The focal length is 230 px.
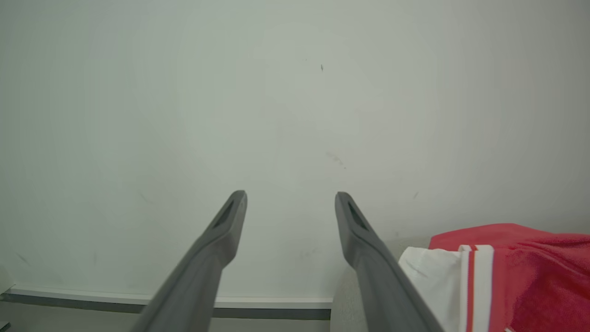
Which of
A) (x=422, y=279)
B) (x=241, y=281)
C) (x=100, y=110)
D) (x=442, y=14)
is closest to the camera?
(x=422, y=279)

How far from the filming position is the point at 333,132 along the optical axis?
424mm

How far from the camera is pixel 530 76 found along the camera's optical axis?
360 mm

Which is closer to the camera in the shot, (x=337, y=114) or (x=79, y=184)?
(x=337, y=114)

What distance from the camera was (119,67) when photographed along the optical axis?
0.411 meters

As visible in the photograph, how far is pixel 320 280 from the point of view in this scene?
549 millimetres

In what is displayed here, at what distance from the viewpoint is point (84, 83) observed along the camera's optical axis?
42.5 centimetres

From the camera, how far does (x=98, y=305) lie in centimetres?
62.9

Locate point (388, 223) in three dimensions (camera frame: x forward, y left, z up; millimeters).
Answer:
(481, -200, -82)

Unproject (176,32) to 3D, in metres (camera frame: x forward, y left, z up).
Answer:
(0.385, 0.204, 0.264)

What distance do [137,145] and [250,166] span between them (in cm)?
23.8

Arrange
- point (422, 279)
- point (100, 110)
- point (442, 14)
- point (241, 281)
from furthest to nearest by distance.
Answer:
point (241, 281)
point (100, 110)
point (442, 14)
point (422, 279)

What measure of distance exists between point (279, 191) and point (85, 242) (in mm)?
527

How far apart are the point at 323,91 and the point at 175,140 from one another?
0.304m

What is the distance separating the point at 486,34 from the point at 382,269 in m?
0.478

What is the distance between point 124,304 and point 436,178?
85.1 centimetres

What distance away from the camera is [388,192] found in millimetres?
456

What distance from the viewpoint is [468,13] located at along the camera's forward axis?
1.117ft

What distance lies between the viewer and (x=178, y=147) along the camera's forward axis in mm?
457

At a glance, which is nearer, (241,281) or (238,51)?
(238,51)

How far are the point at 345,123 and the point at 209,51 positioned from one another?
0.270 metres

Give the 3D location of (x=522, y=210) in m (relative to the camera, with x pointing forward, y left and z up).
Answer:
(0.443, -0.466, -0.053)

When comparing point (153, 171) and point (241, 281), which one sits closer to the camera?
point (153, 171)
